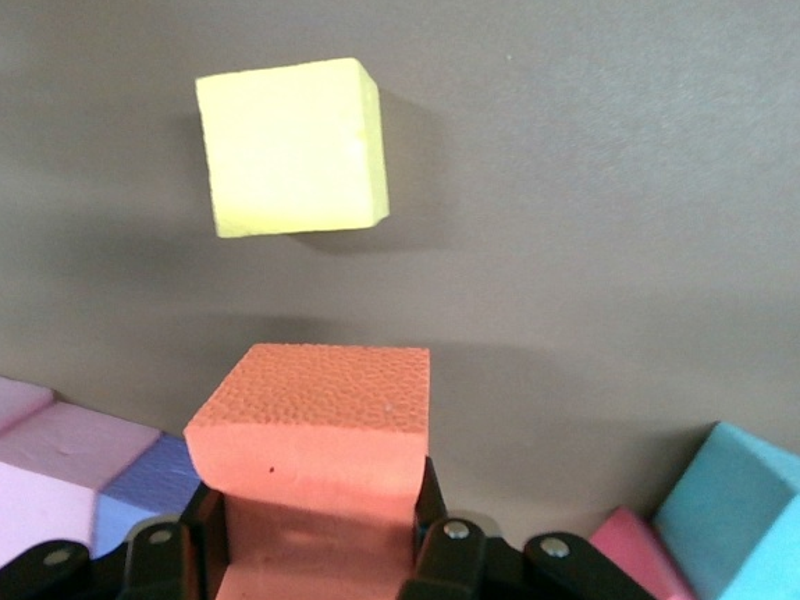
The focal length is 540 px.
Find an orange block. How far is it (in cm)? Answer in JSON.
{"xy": [313, 433], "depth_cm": 12.6}
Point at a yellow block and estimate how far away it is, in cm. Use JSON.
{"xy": [294, 131], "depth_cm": 19.1}
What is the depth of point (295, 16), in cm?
24.0
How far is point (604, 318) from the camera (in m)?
0.25
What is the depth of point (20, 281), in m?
0.29
